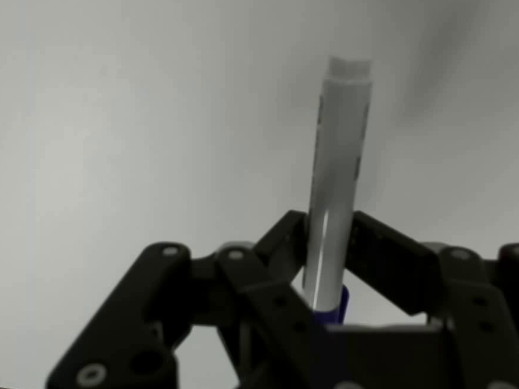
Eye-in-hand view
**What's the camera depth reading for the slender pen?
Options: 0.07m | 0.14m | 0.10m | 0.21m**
0.14m

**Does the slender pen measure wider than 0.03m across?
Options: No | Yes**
No

